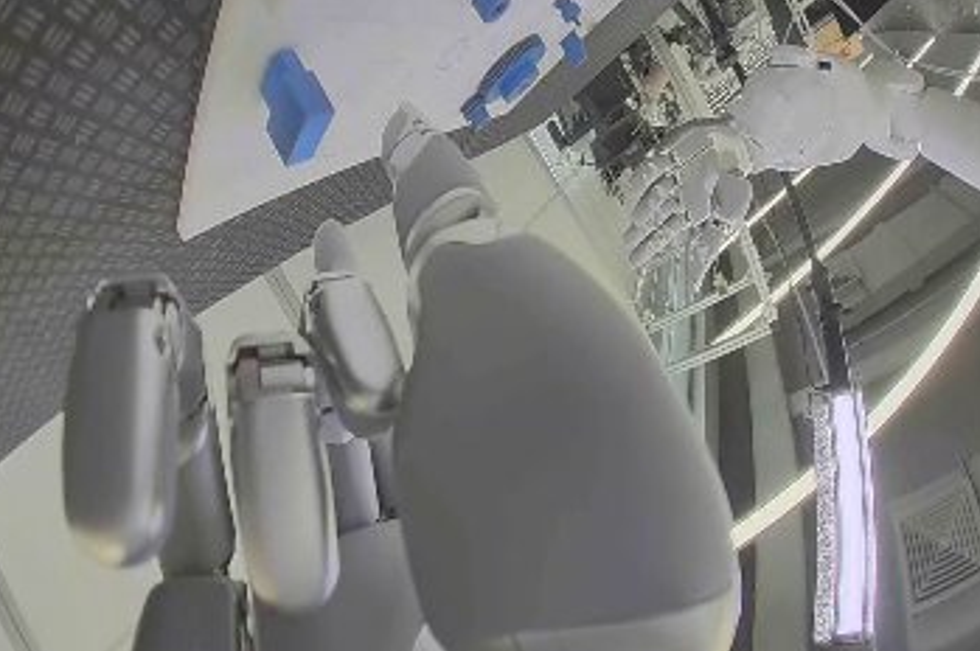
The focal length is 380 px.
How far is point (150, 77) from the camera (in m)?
0.085
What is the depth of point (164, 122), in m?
0.102
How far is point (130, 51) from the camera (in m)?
0.073
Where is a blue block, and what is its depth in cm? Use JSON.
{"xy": [301, 110], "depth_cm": 11.0}
